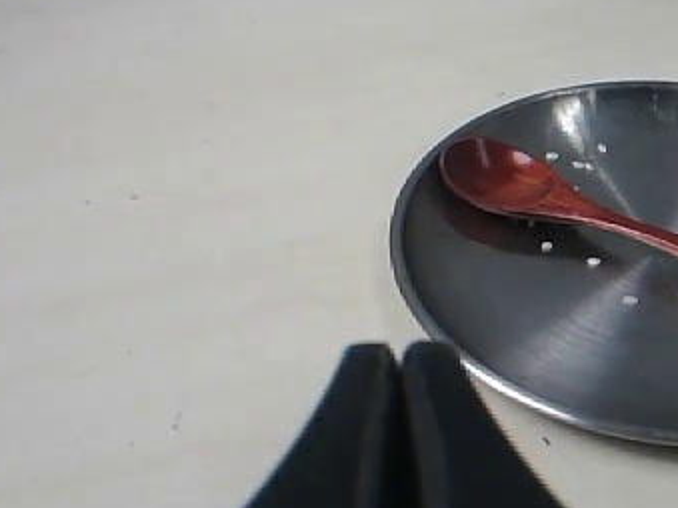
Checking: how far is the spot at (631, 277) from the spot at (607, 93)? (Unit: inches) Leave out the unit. 4.3
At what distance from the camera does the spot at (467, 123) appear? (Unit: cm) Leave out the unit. 42.7
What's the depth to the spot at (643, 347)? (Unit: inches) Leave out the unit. 13.2
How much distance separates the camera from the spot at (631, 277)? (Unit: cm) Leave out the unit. 36.4
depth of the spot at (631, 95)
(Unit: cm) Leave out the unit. 43.3
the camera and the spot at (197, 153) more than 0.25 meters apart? Yes
